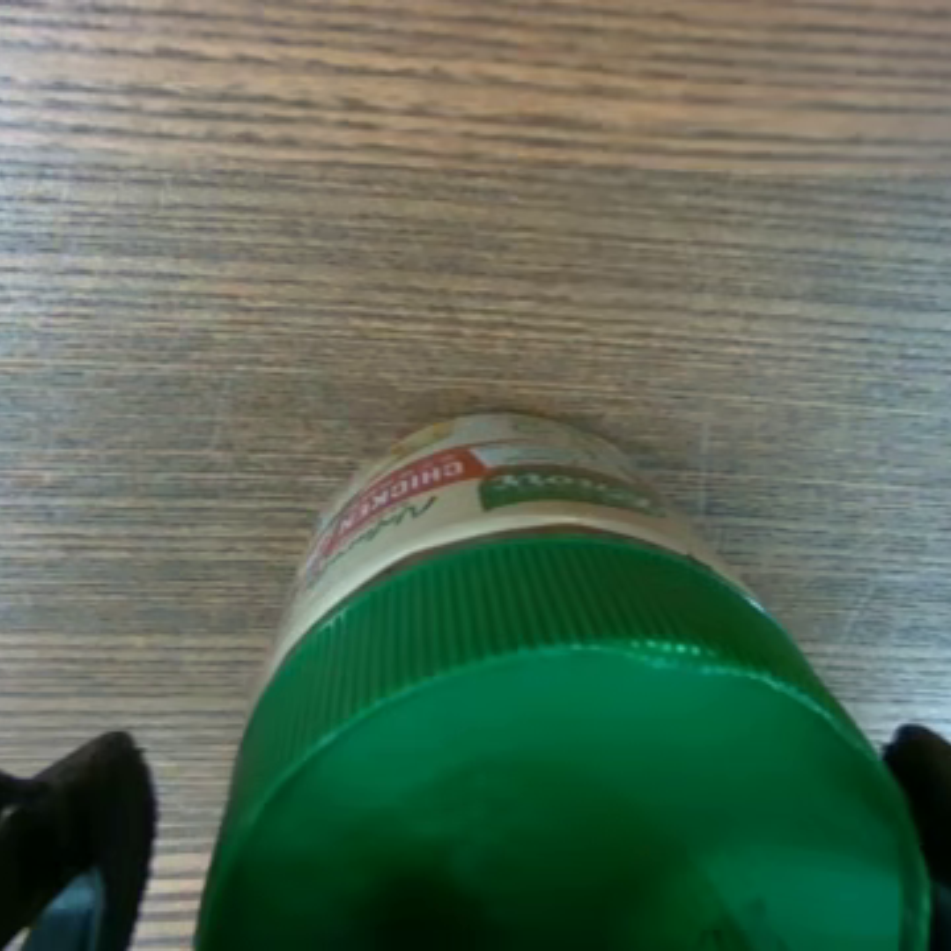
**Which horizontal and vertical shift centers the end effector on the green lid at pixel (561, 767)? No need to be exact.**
right by 0 cm, up by 2 cm

